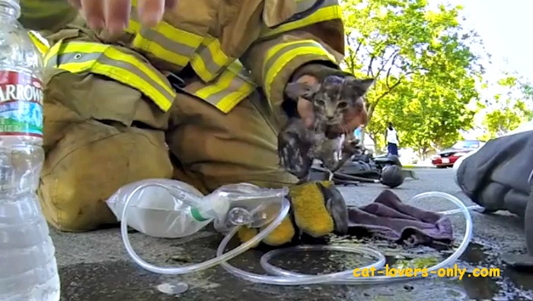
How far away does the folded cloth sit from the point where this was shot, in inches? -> ~46.0 inches
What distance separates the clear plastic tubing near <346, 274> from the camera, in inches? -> ~36.9 inches
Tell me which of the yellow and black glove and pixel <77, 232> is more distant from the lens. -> Pixel <77, 232>
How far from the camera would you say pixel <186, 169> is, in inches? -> ~58.0 inches
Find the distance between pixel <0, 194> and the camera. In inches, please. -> ~39.4 inches
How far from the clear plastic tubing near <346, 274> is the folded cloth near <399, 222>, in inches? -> ~10.0 inches
